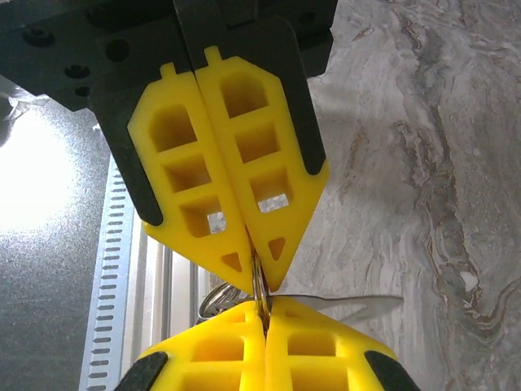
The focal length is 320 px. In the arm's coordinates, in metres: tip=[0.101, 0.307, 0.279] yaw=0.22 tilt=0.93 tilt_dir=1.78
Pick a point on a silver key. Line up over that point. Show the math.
Silver key: pixel (260, 290)
Where the gripper would land: (260, 349)
Offset right in the image ≈ -0.001 m
Offset up in the image ≈ 0.005 m
Image right, in the arm's axes = (cos(yaw), sin(yaw)) = (cos(0.22), sin(0.22)) = (0.976, 0.218)
Image up, in the arm's axes = (-sin(yaw), cos(yaw)) = (-0.218, 0.976)
Move = offset right × image right + offset up × image up = -0.001 × (0.976, 0.218) + 0.005 × (-0.218, 0.976) = (-0.002, 0.005) m
Target = tip + move = (0.101, 0.307) + (-0.002, 0.005) = (0.099, 0.312) m
Distance to move = √((-0.002)² + 0.005²) = 0.005 m
Lined up already (within 0.02 m)? 0.005 < 0.02, so yes
